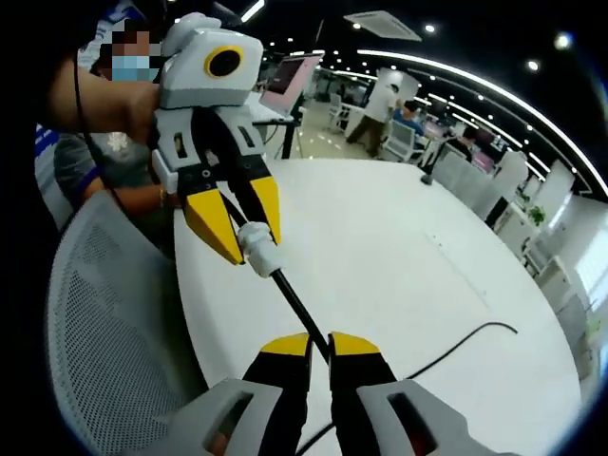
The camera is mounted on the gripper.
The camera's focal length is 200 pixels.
<question>Grasp planning: width of the white gland in millimetres?</question>
<answer>19 mm.</answer>
